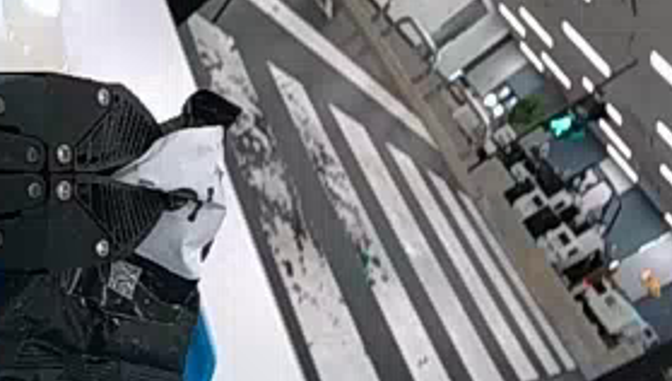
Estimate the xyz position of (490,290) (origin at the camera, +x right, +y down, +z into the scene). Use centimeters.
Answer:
(127.5, 82.7, 438.4)

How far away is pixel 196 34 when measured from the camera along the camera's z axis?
269.1 cm

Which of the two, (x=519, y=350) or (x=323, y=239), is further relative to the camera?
(x=519, y=350)

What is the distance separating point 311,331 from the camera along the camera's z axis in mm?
1925

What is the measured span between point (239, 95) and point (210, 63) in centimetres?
21.2

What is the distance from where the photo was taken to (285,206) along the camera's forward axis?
7.753ft

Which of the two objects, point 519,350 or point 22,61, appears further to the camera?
point 519,350

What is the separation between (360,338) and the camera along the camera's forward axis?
217.9 cm

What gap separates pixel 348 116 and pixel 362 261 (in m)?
1.738

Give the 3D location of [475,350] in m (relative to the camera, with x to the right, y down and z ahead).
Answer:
(0.843, 0.968, 3.208)

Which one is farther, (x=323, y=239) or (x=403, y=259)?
(x=403, y=259)

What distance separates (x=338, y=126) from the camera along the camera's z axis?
12.299ft

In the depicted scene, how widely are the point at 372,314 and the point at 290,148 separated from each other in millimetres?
978

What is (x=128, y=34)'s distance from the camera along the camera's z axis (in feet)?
1.718

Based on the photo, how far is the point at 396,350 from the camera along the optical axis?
2.365m

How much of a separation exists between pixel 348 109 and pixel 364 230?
1.552m

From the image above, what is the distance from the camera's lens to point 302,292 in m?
2.034
